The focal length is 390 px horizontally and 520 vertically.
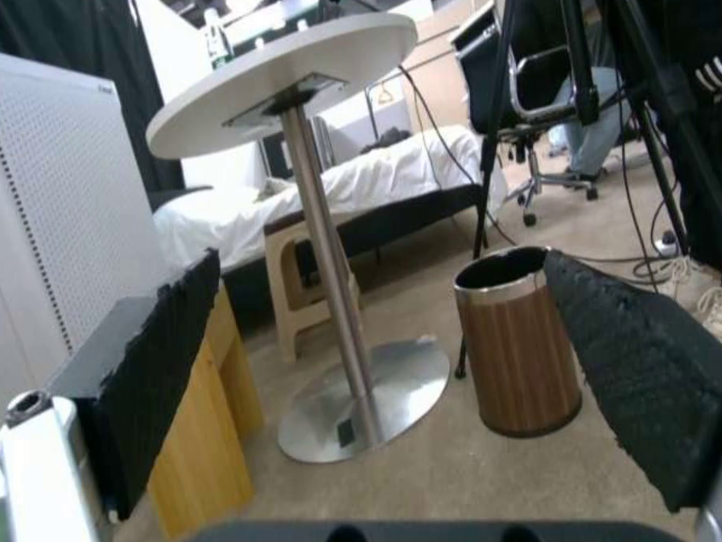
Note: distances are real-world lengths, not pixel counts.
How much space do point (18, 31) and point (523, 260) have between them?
2720 millimetres

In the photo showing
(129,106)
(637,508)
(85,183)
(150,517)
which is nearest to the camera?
(637,508)

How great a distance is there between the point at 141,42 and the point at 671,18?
143.94 inches

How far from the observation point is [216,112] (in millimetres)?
989

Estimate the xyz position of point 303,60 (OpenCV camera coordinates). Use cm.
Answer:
(-13.6, -37.0, 90.5)

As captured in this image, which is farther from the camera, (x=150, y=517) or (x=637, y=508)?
(x=150, y=517)

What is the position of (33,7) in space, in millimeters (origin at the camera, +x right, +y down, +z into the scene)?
(-1906, -1149, 2205)

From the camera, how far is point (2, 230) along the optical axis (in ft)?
3.462

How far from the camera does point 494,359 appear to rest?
0.858 metres

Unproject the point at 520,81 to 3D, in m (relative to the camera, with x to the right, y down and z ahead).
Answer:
(1.003, -0.896, 2.462)

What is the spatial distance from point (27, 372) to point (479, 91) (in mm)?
2503

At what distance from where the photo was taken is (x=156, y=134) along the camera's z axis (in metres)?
0.960

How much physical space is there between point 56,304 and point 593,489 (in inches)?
54.42

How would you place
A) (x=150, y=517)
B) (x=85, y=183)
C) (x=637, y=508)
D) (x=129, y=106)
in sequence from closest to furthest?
(x=637, y=508) → (x=150, y=517) → (x=85, y=183) → (x=129, y=106)

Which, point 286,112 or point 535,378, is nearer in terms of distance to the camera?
point 535,378

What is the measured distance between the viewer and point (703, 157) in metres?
0.658

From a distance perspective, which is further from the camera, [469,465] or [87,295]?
[87,295]

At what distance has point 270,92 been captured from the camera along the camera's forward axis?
1011 millimetres

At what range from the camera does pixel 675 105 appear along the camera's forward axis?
2.198ft

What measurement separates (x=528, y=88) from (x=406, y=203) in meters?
0.971

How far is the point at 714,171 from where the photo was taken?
66.7 cm

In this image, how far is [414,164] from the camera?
230.6cm

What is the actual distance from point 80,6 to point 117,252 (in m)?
2.039
